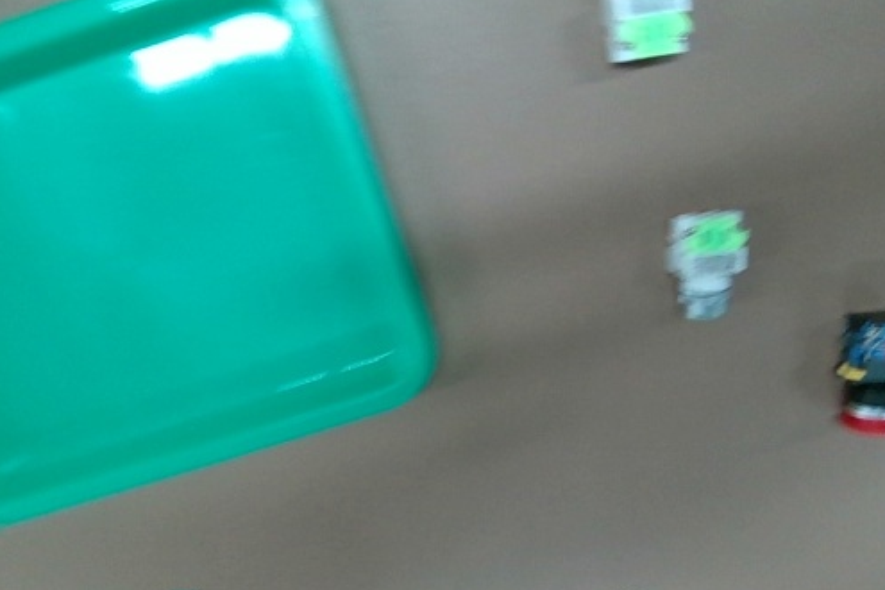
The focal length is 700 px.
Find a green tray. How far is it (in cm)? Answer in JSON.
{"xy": [145, 274], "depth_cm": 41.6}
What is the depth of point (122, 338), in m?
0.430
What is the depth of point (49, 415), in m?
0.446
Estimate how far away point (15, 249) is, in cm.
40.6
